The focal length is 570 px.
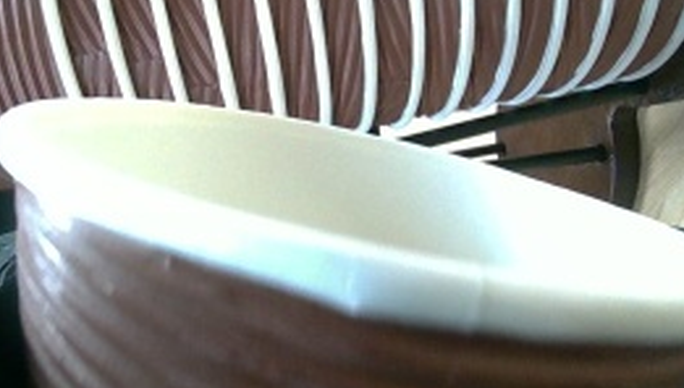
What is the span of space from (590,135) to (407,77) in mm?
119

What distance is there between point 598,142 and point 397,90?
0.117 metres

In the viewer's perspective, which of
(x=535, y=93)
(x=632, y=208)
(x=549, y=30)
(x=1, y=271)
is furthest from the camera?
(x=632, y=208)

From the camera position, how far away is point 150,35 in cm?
15.0

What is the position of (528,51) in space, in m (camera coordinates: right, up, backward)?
(0.056, 0.043, -0.177)

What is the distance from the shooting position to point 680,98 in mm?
210

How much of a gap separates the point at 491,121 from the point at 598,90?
0.134 feet

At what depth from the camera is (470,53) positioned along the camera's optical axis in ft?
0.558

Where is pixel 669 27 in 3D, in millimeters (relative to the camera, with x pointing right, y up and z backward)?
(100, 51, -183)

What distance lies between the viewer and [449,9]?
16.3 cm

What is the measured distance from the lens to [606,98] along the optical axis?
21.7 centimetres

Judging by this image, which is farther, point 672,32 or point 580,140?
point 580,140

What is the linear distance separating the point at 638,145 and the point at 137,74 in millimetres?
198

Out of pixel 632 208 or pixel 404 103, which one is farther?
pixel 632 208

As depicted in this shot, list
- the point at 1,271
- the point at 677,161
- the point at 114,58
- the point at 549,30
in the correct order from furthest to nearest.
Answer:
the point at 677,161
the point at 549,30
the point at 114,58
the point at 1,271

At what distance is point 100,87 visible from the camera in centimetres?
15.2

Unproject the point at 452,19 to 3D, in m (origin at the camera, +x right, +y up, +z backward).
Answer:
(0.031, 0.049, -0.165)

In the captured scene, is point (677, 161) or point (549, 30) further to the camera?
point (677, 161)

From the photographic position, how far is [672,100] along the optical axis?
0.711ft

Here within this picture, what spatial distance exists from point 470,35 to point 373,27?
0.095 ft

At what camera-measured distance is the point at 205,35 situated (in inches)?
6.00

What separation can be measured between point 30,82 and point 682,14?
0.192 meters

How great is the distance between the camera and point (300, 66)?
162 mm
